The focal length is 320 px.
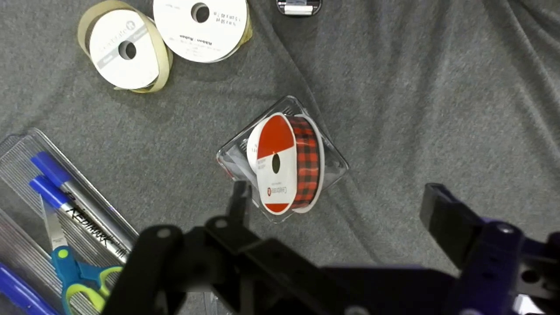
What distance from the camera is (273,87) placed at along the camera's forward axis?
0.373 meters

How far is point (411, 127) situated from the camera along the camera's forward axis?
385 mm

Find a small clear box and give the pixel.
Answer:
(335, 164)

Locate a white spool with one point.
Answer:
(253, 150)

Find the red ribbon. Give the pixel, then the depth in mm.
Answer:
(306, 166), 273 mm

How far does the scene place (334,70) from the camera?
370 millimetres

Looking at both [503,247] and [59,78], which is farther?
[59,78]

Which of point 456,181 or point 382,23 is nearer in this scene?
point 382,23

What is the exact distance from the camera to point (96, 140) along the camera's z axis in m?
0.394

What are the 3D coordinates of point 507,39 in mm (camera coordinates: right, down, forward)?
(252, -133, 357)

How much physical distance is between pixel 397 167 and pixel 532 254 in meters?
0.293

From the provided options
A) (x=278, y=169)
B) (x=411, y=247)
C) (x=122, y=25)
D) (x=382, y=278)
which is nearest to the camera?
(x=382, y=278)

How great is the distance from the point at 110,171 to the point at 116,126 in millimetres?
58

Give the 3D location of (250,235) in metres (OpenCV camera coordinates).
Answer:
(-0.010, 0.026, 0.109)

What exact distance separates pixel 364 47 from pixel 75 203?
15.46 inches

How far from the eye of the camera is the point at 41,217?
0.410m

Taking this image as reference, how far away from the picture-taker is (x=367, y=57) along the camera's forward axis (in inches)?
14.45

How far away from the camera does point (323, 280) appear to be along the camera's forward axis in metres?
0.080

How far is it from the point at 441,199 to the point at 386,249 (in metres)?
0.304

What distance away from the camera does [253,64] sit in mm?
370
